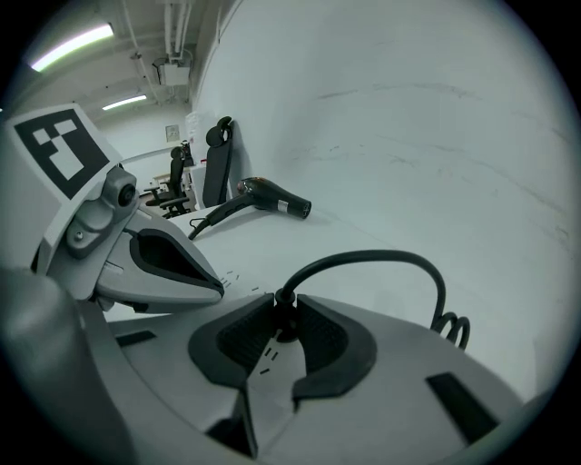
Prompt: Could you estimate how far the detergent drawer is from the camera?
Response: No detergent drawer in view, so I can't say.

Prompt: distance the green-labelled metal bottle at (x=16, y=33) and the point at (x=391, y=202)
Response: I don't see the green-labelled metal bottle anywhere in the frame.

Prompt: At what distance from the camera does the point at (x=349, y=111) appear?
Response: 23.1 cm.

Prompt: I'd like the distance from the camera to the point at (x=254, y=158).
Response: 63.0 cm.

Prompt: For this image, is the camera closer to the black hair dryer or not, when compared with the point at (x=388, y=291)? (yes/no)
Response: No.

